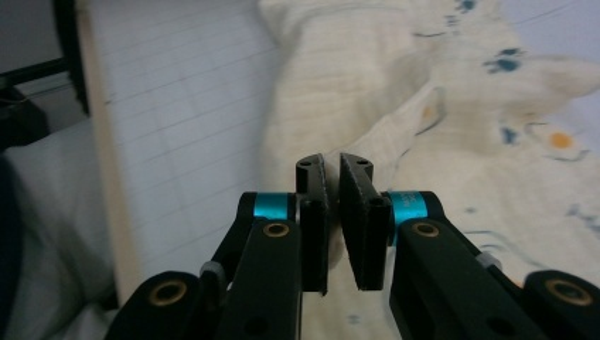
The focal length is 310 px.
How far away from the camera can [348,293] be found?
128 mm

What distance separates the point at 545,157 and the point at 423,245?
0.14 m

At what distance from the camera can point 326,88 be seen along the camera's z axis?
7.43 inches

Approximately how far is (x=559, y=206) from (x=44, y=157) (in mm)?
413

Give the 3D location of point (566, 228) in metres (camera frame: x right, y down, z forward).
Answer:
(0.122, 0.027, 0.139)

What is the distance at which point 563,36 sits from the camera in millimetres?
220

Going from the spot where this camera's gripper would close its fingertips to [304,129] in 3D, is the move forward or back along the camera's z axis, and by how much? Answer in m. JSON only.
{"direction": "forward", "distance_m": 0.063}

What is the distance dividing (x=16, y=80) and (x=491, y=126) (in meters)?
1.45

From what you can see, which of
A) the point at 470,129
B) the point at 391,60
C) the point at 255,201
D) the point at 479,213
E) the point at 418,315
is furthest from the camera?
the point at 391,60

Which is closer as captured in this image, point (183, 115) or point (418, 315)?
point (418, 315)

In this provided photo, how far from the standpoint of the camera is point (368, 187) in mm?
86

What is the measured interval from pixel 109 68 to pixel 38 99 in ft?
3.82

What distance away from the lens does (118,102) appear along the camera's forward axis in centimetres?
19.9

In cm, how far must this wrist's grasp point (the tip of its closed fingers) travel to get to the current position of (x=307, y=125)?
7.3

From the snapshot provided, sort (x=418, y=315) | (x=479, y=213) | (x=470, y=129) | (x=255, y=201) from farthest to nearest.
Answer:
(x=470, y=129)
(x=479, y=213)
(x=255, y=201)
(x=418, y=315)

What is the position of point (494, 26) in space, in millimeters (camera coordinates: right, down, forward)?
(147, -108, 230)

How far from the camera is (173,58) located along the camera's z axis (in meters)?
0.22

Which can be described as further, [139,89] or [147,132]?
[139,89]

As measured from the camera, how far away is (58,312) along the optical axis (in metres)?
0.26

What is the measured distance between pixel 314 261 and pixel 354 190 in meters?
0.02

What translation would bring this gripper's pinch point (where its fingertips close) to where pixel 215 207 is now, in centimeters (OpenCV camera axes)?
(-5.0, 1.2, 4.1)

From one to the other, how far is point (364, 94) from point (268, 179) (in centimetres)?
8.2

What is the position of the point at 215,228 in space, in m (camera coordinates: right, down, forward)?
(-0.040, 0.028, 0.146)

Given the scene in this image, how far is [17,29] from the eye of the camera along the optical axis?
1.18m

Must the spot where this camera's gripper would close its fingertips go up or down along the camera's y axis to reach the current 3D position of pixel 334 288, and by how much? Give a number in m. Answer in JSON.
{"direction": "down", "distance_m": 0.043}

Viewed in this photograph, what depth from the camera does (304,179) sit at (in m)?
0.10

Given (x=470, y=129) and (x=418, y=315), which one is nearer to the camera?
(x=418, y=315)
